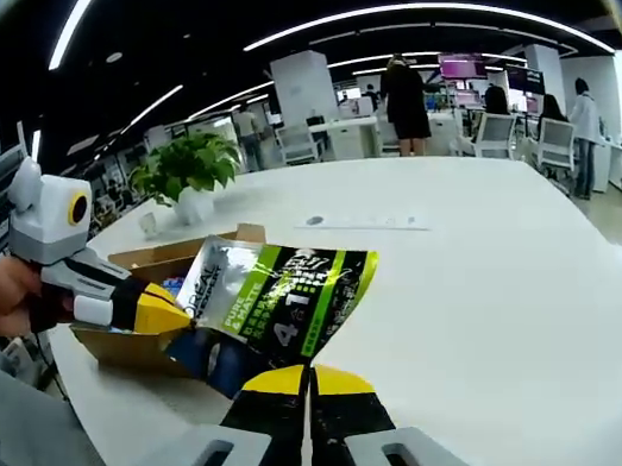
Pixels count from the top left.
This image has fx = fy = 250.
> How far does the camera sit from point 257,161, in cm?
476.3 cm
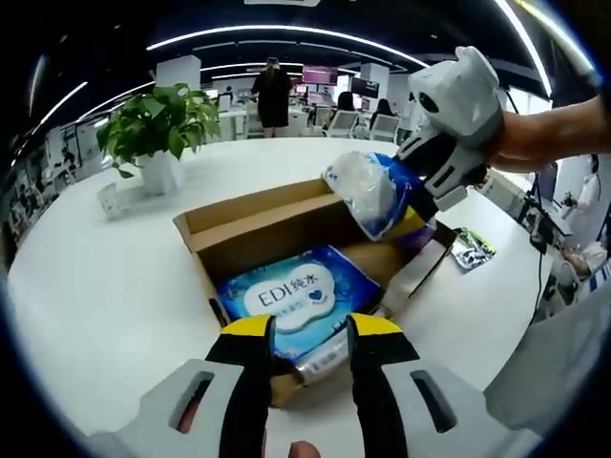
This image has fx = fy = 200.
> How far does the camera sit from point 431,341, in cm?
19.4 cm
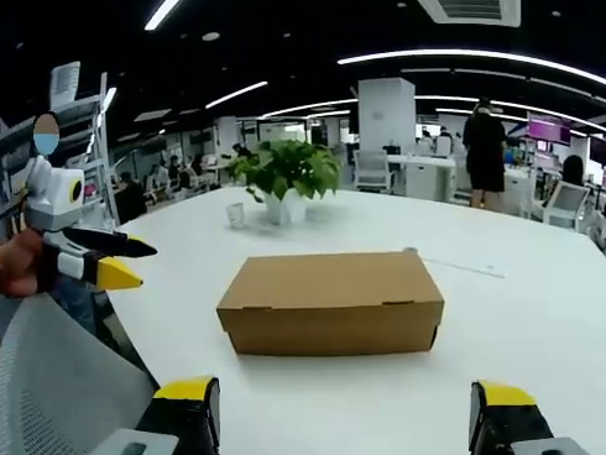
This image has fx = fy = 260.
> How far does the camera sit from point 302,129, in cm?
591.5 cm
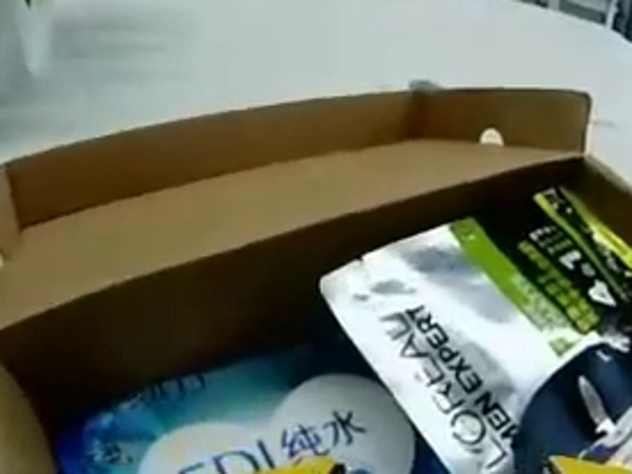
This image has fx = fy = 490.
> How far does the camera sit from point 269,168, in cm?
31.4 cm
